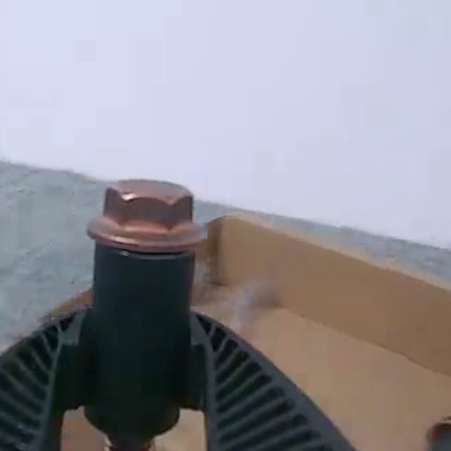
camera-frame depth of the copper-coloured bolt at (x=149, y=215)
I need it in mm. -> 112
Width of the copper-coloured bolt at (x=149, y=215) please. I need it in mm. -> 17
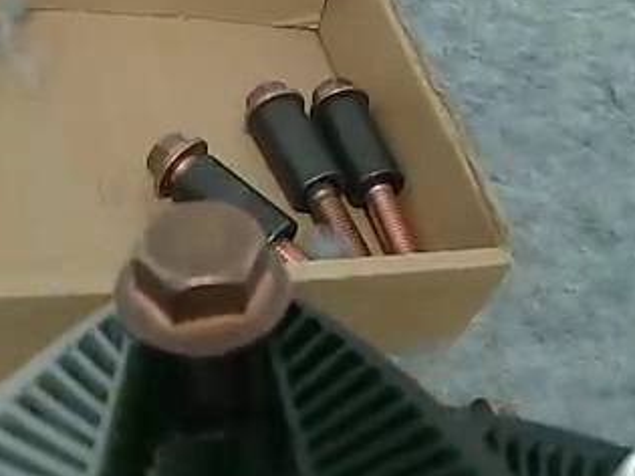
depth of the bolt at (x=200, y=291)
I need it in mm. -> 111
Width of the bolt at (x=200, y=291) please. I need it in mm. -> 20
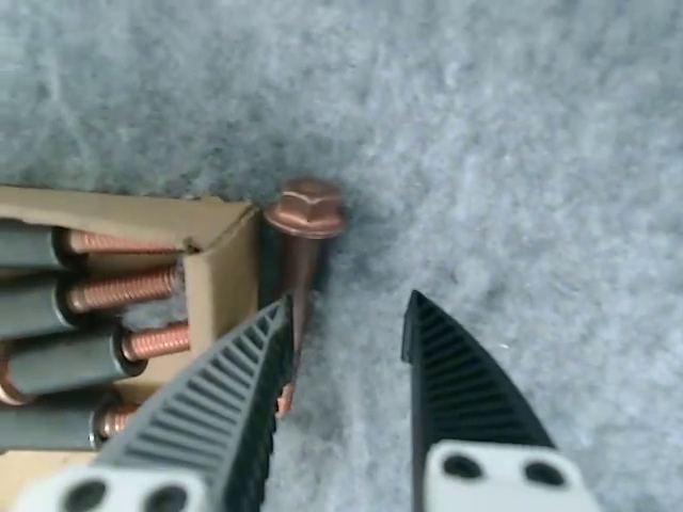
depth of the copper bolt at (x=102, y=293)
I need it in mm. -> 132
